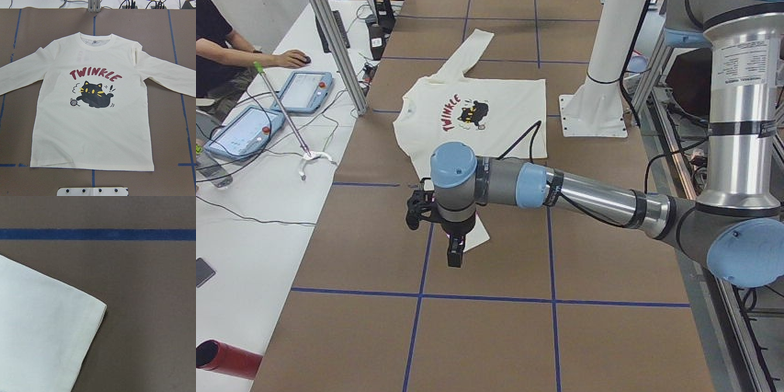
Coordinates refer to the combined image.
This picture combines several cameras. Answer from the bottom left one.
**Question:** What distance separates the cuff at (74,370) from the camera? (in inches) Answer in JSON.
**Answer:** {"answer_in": 13}

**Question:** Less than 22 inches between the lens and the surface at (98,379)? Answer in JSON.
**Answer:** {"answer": true}

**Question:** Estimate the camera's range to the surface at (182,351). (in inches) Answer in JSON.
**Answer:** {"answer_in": 13}

